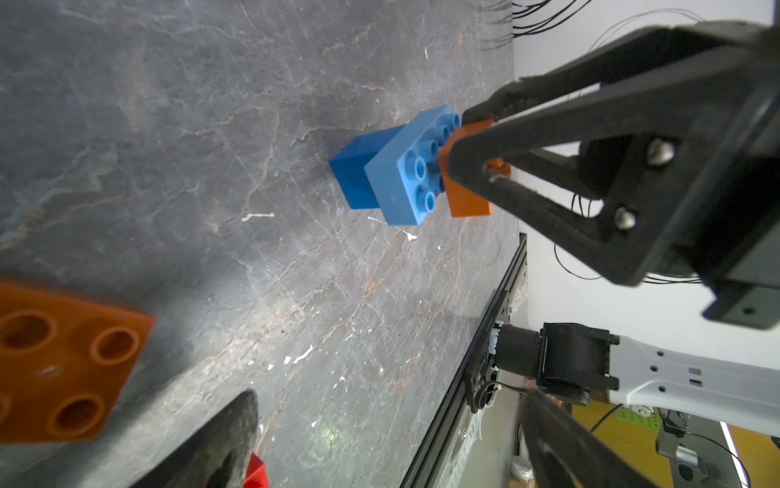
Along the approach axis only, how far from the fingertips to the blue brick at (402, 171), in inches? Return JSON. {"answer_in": 2.3}
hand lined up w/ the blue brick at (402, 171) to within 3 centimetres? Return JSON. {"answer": false}
